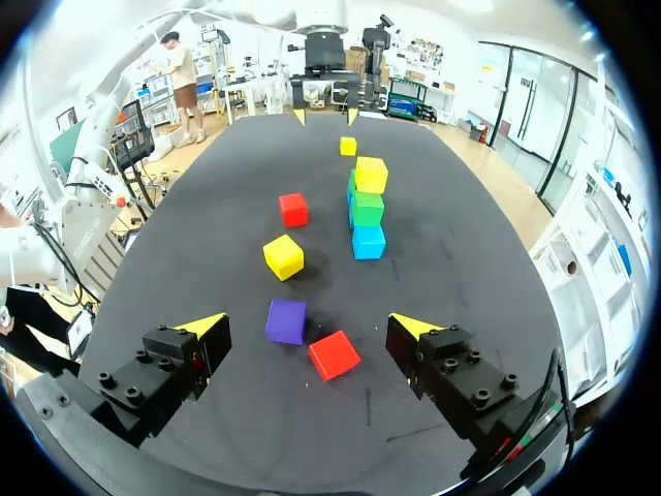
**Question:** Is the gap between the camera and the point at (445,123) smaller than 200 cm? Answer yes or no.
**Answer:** No.

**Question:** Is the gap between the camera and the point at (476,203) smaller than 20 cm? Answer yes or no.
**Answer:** No.

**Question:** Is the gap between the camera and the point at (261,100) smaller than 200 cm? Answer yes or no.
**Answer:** No.

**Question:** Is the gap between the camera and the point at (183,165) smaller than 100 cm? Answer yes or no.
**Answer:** No.

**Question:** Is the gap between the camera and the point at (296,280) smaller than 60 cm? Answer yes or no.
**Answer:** Yes.

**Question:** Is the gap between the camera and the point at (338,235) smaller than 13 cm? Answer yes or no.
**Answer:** No.

